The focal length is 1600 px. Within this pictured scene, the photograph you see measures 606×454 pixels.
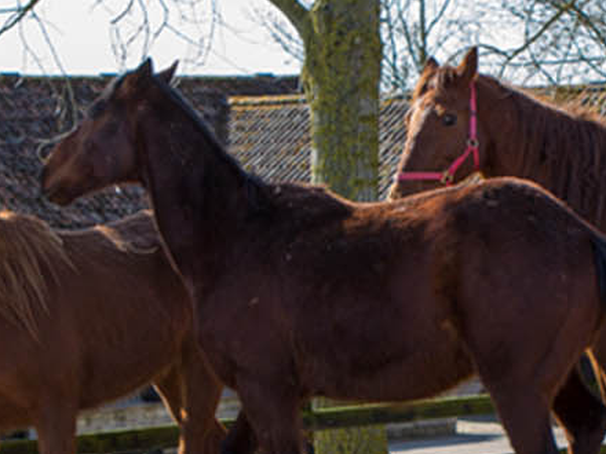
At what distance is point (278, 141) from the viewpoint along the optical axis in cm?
3192

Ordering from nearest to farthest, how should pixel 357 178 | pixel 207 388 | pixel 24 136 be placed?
pixel 207 388
pixel 357 178
pixel 24 136

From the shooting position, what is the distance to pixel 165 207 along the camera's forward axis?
6475mm

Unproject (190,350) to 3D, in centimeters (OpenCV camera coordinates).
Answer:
(-49, 54, 712)

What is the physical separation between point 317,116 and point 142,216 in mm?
1981

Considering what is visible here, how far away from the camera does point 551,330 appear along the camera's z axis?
19.0 feet

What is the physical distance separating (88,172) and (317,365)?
4.07 feet

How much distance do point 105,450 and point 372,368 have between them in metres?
1.94

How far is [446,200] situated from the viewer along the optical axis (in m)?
6.13

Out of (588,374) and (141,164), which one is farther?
(588,374)

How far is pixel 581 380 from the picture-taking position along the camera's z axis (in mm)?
6390

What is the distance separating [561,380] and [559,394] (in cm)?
62

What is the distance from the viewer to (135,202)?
26.7 m

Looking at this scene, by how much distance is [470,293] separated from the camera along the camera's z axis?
5843 millimetres

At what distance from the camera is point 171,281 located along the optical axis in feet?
23.5

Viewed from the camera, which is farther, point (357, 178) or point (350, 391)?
point (357, 178)

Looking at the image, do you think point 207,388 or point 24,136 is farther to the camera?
point 24,136

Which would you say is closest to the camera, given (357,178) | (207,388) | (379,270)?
(379,270)

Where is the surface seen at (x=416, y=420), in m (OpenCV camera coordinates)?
(0.59, 1.01, 8.28)

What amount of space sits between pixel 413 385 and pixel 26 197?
22036mm

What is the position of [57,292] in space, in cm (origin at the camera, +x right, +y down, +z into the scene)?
(-101, 27, 682)

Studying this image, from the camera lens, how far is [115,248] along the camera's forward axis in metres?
7.23

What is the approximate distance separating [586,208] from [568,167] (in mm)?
222
